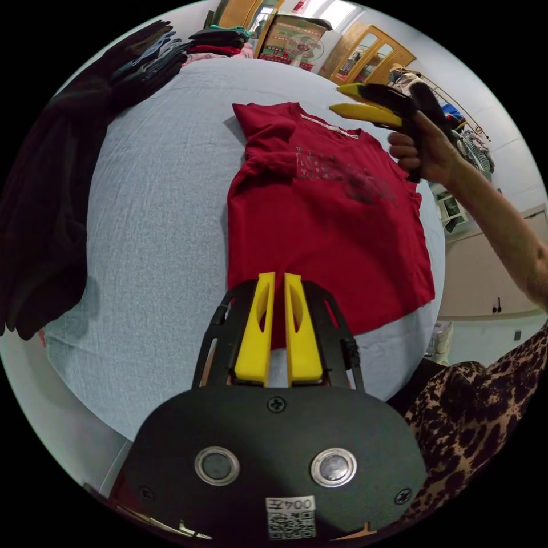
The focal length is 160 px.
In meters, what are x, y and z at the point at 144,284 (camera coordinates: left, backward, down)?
(0.134, -0.132, 0.004)

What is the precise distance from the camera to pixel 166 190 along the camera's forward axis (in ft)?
0.48

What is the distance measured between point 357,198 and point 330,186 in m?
0.05

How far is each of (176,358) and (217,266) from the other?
10.3 cm

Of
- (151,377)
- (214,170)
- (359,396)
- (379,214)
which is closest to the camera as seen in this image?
(359,396)

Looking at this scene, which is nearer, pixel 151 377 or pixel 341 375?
pixel 341 375

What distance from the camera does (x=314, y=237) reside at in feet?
0.62

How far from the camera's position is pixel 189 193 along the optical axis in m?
0.15

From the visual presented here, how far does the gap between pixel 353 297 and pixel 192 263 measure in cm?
19.3

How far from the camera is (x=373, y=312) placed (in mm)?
204

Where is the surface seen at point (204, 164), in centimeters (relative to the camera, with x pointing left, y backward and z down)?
(9.1, -16.3, -14.7)

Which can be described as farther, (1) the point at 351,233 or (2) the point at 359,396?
(1) the point at 351,233

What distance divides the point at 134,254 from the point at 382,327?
1.100 ft

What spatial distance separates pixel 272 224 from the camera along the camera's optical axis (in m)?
0.18

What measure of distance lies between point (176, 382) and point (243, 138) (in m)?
0.33

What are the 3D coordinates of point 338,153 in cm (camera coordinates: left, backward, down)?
(-11.2, -22.8, -23.0)

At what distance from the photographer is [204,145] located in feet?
0.54

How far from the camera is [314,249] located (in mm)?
188

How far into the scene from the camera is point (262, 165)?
17.0 centimetres

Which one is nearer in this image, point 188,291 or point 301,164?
point 188,291

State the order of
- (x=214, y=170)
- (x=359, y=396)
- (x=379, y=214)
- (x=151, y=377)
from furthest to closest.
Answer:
(x=379, y=214) → (x=214, y=170) → (x=151, y=377) → (x=359, y=396)

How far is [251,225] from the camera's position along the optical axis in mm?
169

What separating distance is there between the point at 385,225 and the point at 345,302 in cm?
16.5
